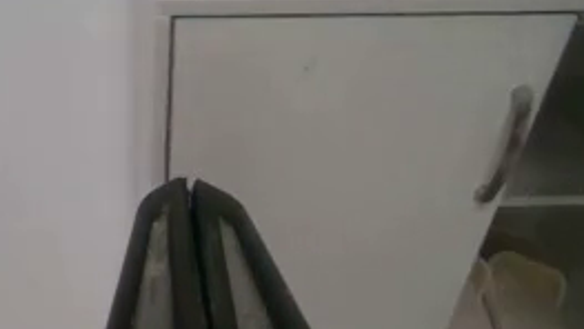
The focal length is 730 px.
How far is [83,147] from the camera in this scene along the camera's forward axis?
814mm

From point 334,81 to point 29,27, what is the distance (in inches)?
15.10

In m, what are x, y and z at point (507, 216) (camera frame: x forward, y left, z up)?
(0.991, -0.260, -0.068)

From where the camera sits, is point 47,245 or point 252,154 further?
point 47,245

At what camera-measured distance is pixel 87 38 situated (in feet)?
2.419

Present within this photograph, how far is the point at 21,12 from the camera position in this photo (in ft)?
2.317

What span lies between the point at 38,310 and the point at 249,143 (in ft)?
1.965

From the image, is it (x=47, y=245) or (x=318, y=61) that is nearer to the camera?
(x=318, y=61)

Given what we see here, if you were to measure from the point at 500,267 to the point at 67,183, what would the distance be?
511 mm

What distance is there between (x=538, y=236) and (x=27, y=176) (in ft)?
2.117

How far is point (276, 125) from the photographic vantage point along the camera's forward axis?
48.7 cm

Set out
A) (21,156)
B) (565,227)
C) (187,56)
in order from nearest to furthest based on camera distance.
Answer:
(187,56)
(21,156)
(565,227)

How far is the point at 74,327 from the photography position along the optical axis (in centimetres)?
98.5

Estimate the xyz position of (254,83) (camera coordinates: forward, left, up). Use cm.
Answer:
(46.3, 2.6, 5.0)

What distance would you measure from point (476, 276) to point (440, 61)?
45.4 centimetres

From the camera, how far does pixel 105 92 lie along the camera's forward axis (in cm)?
77.8

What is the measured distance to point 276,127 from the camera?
0.488 m

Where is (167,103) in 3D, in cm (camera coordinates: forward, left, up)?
(45.4, 7.8, 3.8)

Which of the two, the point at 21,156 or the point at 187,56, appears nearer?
the point at 187,56

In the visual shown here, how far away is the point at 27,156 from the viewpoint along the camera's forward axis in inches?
31.63

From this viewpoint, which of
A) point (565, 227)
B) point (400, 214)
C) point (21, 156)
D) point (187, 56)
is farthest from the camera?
point (565, 227)

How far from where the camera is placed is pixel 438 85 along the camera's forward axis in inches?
19.80
